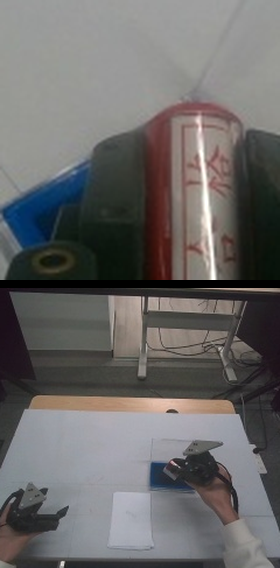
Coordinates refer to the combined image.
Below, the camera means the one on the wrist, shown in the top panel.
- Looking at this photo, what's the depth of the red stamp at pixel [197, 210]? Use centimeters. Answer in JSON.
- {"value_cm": 9.6}
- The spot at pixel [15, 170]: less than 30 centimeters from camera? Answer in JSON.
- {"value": true}
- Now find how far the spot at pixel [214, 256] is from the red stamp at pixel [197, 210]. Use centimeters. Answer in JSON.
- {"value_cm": 0.9}
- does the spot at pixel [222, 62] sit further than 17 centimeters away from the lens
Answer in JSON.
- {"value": true}
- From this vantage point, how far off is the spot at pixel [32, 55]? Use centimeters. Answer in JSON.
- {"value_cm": 23.5}
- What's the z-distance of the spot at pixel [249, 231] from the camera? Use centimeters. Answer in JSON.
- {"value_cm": 9.6}
